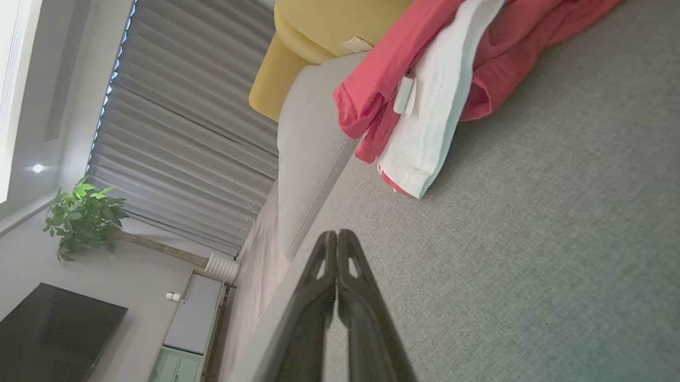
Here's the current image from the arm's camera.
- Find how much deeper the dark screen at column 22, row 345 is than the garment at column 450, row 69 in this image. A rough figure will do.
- 1.7 meters
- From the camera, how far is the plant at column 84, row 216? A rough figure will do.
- 2.9 meters
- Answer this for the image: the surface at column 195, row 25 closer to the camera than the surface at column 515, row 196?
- No
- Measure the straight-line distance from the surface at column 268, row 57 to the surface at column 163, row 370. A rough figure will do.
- 2.6 meters
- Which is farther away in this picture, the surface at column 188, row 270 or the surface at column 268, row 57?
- The surface at column 188, row 270
